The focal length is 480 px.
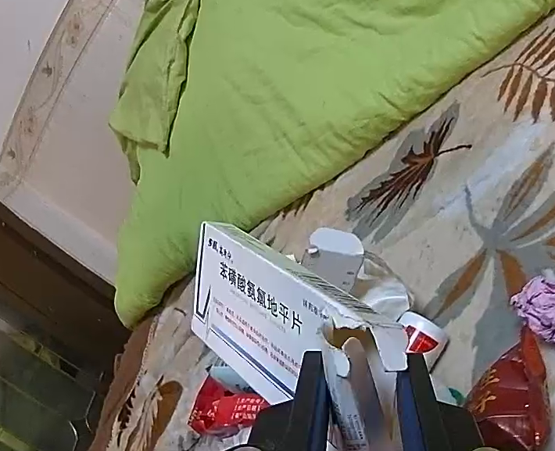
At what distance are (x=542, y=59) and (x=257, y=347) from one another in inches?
13.88

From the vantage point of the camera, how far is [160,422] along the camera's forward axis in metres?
0.508

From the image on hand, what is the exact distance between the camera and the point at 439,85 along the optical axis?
1.488 ft

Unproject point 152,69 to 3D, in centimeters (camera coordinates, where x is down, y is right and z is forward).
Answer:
(-24.3, -20.3, 71.7)

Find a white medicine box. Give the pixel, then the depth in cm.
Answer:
[261, 308], 15.7 cm

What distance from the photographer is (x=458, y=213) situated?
320 millimetres

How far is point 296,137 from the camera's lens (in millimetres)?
562

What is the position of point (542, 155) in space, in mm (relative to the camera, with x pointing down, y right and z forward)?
(-48, 172, 278)

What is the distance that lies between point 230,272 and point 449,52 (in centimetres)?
37.4

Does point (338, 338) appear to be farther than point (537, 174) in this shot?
No

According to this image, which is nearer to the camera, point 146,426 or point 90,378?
point 146,426

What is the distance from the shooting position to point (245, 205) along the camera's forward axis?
0.622 m

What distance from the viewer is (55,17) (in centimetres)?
96.5

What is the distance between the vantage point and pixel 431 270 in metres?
0.306

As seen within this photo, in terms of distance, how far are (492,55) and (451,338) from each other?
306 millimetres

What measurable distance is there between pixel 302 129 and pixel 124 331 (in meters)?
0.910

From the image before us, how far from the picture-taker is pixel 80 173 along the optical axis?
119.9 cm

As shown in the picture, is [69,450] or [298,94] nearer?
[298,94]
